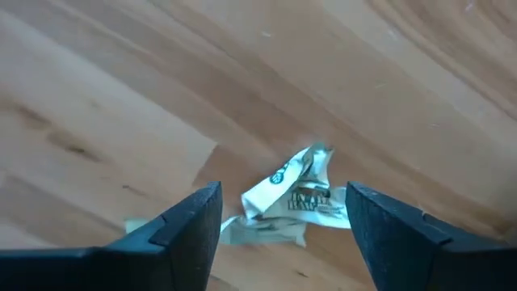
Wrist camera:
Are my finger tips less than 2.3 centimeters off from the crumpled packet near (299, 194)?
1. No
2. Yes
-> 1.
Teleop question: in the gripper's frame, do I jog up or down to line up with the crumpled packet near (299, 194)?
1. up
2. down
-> 2.
